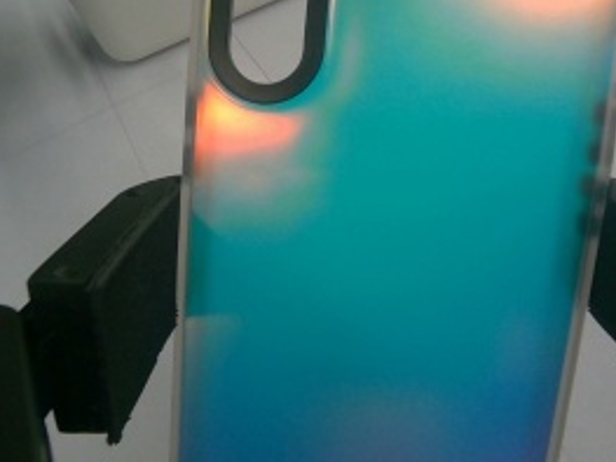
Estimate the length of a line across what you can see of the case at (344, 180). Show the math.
Real span: about 6.4 cm
Opposite edges: (185, 170), (606, 198)
Apparent span = sqrt((606 - 185)^2 + (198 - 170)^2) = 422 px
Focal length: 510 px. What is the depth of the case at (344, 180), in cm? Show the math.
Distance = focal length * real span / apparent span = 510 * 6.4 / 422 = 7.7 cm
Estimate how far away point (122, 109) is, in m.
0.322
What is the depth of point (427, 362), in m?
0.081
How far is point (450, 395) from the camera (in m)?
0.082
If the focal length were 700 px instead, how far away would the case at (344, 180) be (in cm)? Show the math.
Distance = focal length * real span / apparent span = 700 * 6.4 / 422 = 10.6 cm
